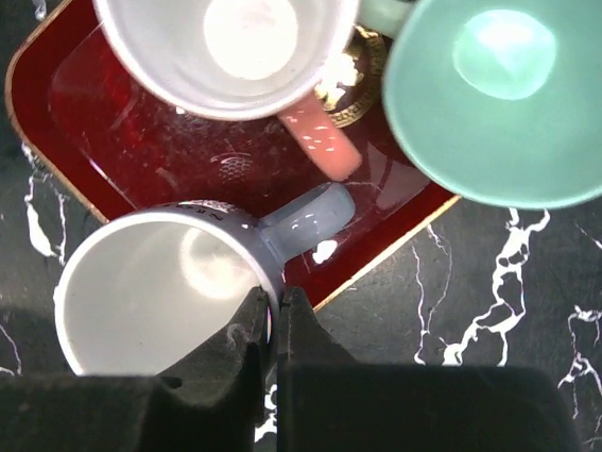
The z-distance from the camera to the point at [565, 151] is 179 mm.
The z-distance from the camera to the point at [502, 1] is 184 mm.
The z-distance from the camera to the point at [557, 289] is 240 mm.
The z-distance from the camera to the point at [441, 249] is 233 mm.
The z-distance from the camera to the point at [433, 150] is 175 mm.
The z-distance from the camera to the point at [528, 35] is 193 mm.
